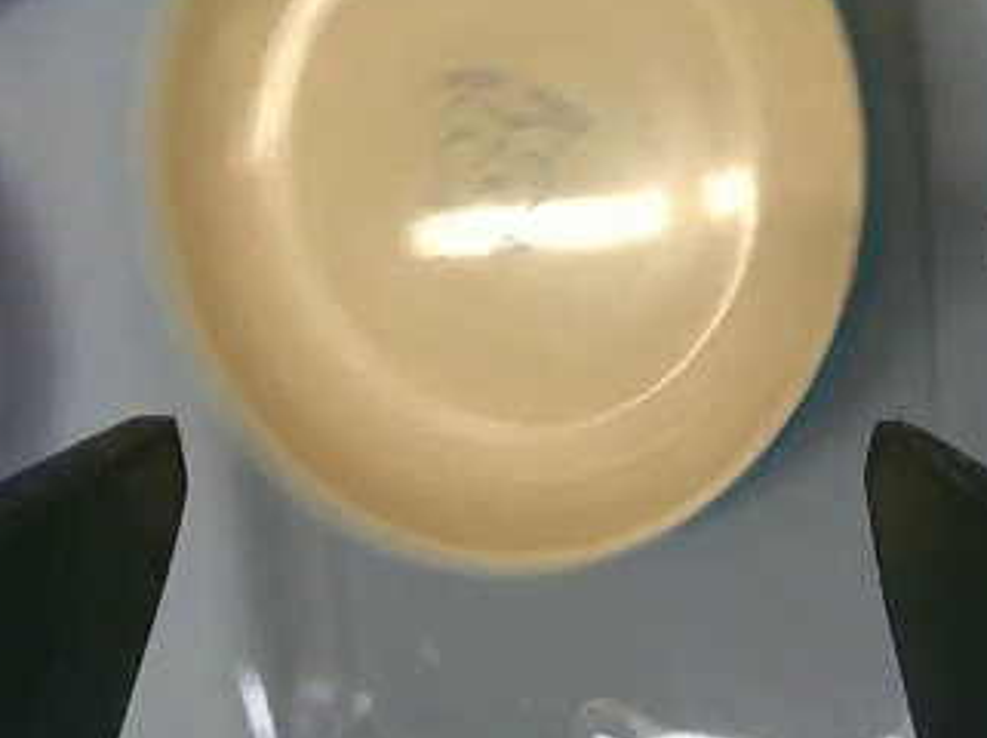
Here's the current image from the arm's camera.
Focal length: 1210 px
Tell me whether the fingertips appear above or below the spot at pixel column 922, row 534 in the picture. above
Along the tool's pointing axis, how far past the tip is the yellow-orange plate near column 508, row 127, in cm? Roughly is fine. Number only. 14
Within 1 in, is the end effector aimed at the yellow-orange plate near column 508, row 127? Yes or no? no
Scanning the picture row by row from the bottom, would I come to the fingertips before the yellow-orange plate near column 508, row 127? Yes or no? yes
